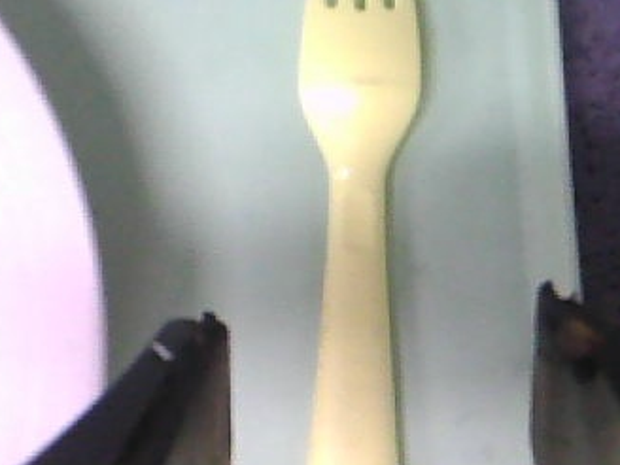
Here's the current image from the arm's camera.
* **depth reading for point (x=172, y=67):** 20.1 centimeters
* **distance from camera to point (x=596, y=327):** 10.6 centimeters
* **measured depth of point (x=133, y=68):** 20.1 centimeters
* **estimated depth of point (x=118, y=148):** 20.2 centimeters
